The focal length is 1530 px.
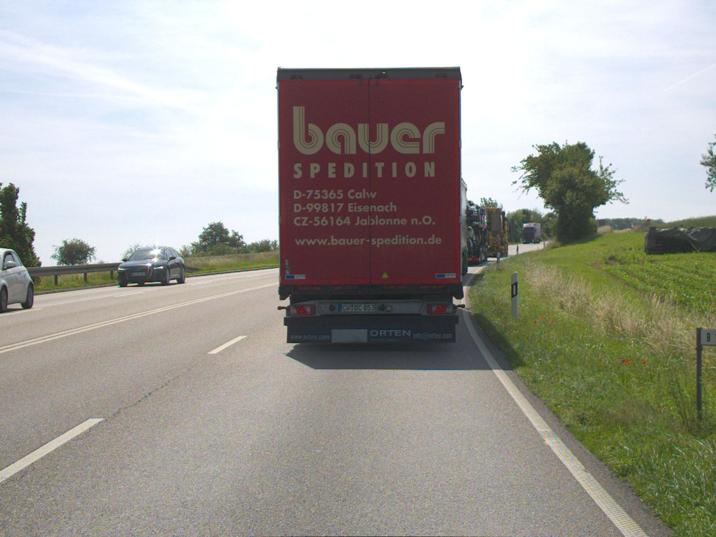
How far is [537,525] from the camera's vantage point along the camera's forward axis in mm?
8380

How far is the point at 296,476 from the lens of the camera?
9956 millimetres

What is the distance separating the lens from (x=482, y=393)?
15.6m

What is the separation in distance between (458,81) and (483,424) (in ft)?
28.6

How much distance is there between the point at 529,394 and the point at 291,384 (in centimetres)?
267

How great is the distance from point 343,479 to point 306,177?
11262 mm

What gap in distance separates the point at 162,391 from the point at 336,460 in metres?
5.28

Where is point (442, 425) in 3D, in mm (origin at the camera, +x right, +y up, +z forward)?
(710, -1313, 12880)

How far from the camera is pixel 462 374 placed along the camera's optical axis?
1791cm

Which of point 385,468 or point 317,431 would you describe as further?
point 317,431

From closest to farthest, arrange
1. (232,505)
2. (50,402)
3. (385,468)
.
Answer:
(232,505)
(385,468)
(50,402)

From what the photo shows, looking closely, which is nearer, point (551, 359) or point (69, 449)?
point (69, 449)

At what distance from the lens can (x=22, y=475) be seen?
1008 centimetres

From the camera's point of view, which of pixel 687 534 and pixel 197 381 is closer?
pixel 687 534

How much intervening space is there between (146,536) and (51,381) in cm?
942

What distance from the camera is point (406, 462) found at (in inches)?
415

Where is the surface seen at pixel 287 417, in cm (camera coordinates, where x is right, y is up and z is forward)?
(-62, -130, 1349)

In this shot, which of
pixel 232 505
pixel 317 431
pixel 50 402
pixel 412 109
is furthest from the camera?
pixel 412 109

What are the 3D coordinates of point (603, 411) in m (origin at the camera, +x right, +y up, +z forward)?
(2.20, -1.27, 13.73)

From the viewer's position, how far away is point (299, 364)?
1922 centimetres

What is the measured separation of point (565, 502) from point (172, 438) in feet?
12.7

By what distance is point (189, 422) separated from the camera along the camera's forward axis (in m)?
13.2

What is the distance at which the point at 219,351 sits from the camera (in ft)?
70.1
